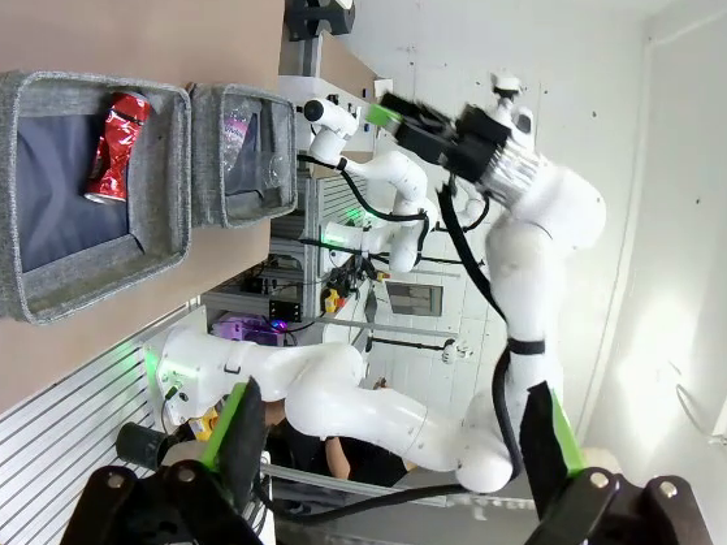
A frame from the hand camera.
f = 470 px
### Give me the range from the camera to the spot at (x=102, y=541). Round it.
8 cm.

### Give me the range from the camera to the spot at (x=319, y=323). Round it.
202 cm.

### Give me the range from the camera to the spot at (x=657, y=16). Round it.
269 cm.

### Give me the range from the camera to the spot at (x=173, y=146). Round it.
55 cm.

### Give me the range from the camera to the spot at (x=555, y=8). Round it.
303 cm.

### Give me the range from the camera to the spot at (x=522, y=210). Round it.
58 cm.

